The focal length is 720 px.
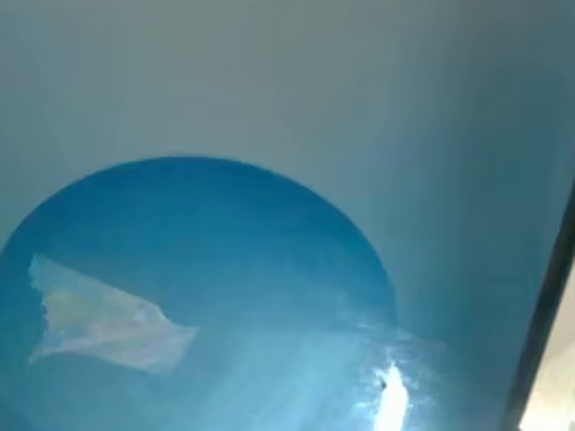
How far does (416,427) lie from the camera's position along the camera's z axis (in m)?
0.087

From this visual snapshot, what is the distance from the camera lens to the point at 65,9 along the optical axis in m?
0.062

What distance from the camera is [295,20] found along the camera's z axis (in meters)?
0.064

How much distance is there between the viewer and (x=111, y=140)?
6.8cm

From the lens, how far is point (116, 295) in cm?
7.6

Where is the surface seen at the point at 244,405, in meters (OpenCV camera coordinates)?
(-0.005, 0.022, 0.084)

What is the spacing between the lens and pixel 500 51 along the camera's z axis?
0.219ft

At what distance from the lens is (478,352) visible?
8.2 centimetres

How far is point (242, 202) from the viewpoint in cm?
7.2

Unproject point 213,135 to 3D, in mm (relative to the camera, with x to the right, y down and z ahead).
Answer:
(-7, -8, 69)

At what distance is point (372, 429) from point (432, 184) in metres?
0.032

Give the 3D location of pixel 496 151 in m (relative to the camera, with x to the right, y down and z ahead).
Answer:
(0.020, -0.006, 0.071)

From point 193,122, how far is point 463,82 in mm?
25

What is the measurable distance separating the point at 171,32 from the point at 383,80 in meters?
0.020

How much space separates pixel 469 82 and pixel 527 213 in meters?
0.016

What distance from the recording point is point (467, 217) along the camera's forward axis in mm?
74
